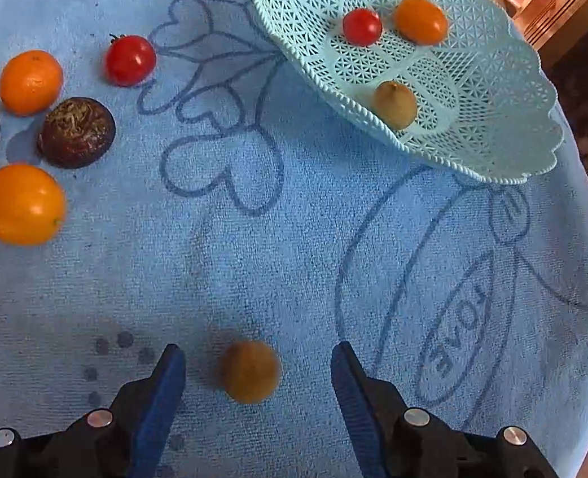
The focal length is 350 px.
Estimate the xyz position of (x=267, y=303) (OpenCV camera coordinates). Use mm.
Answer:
(-12, 29, 154)

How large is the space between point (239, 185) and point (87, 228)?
0.249 feet

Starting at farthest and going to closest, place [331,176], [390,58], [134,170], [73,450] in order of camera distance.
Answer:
[390,58]
[331,176]
[134,170]
[73,450]

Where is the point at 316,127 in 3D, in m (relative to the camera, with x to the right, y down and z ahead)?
(0.013, -0.061, 0.183)

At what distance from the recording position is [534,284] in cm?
18.8

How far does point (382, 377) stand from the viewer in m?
0.16

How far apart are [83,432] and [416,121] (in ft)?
0.74

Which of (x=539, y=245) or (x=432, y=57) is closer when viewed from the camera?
(x=539, y=245)

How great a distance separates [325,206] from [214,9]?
154 millimetres

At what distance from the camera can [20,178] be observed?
0.372 ft

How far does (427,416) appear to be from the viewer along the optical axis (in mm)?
74

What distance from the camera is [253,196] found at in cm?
16.5

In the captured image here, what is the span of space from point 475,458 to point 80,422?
97mm

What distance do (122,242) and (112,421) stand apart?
95 millimetres

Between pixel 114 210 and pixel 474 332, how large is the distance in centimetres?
20.1

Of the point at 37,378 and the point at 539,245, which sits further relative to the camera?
the point at 539,245

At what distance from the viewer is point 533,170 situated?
15.4cm

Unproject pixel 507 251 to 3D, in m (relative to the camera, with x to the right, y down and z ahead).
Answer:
(0.136, 0.006, 0.191)

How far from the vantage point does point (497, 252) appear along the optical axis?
0.19m

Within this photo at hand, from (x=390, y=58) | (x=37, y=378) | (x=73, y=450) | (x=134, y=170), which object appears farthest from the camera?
(x=390, y=58)

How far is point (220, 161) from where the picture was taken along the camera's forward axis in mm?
165

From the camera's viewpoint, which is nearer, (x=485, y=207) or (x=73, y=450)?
(x=73, y=450)

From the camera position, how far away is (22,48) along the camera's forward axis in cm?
15.5
